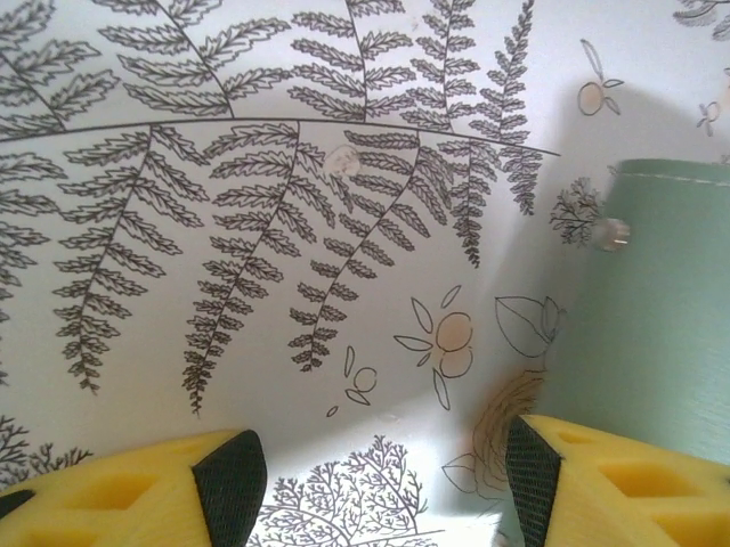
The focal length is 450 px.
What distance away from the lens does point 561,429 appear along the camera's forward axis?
82 mm

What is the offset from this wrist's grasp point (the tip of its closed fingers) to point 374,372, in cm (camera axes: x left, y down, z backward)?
(0.1, -1.3, -0.5)

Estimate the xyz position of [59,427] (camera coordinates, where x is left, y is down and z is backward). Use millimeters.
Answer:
(52, 26, -74)

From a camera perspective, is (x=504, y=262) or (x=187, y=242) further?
(x=504, y=262)

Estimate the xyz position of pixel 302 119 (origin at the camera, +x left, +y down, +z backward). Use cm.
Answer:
(1.2, -2.8, -8.0)

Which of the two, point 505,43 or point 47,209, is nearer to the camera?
point 47,209

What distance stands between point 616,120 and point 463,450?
0.312 feet

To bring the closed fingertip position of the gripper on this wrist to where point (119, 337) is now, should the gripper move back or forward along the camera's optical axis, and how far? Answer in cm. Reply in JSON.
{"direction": "back", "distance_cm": 1.9}

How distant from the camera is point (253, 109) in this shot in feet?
0.251

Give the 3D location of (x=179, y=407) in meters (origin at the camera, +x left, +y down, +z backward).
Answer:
(0.035, 0.025, -0.082)

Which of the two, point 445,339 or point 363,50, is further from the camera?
point 445,339

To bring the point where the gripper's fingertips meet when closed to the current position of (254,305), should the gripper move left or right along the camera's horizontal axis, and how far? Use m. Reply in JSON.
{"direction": "left", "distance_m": 0.023}

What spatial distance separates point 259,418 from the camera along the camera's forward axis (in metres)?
0.090

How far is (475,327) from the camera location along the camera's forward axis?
10.9 centimetres

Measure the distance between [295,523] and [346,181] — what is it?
0.076 meters

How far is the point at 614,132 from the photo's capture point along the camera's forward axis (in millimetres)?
115

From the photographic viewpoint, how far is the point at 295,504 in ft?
0.322

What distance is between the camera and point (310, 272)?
0.287ft

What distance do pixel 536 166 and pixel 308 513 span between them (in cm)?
9.7

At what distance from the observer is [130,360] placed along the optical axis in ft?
0.252

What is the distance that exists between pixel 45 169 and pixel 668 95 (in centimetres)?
14.6

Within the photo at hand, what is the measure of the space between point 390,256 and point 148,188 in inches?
1.87

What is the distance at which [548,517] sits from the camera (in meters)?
0.074

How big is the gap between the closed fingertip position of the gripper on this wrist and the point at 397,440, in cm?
1.5
